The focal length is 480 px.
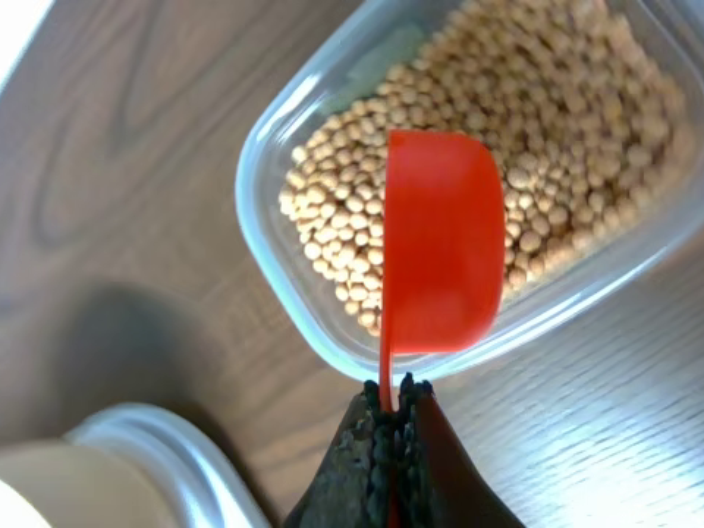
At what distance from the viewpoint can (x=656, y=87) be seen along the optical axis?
139 mm

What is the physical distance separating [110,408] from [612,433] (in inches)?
12.32

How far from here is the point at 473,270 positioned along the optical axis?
0.096 metres

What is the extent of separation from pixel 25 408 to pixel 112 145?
0.220 metres

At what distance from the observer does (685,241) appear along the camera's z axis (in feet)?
0.604

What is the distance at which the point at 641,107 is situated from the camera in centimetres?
14.4

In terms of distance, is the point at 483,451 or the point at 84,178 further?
the point at 84,178

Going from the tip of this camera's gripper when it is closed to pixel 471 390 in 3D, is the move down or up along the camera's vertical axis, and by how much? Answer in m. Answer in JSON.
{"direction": "down", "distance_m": 0.027}

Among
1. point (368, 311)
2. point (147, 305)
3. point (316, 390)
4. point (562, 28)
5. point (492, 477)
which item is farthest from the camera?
point (147, 305)

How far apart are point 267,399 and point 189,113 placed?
0.174 metres

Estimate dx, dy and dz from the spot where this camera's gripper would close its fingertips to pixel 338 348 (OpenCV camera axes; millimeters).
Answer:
(-11, -3, 81)

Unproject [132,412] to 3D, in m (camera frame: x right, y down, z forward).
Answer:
(-0.135, 0.092, 0.303)

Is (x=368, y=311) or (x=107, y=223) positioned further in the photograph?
(x=107, y=223)

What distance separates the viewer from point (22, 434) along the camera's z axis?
15.11 inches

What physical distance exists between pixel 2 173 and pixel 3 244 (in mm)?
52

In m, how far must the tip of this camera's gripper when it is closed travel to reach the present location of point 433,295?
0.030

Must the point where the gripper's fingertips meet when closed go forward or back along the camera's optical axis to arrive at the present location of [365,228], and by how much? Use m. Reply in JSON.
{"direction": "forward", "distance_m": 0.090}

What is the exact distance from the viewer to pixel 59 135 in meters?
0.335

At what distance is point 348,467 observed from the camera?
2.79 inches

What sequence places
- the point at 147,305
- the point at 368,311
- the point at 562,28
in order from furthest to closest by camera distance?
the point at 147,305 > the point at 368,311 > the point at 562,28

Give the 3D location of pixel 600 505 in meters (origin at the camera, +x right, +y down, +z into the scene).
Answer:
(0.112, 0.109, 0.207)

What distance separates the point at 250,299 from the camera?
279 millimetres

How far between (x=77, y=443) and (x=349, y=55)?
10.00 inches

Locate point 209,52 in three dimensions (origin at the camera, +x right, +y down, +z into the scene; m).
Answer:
(-0.081, -0.121, 0.276)

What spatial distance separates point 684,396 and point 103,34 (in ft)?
1.239

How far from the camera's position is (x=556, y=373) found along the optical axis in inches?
8.28
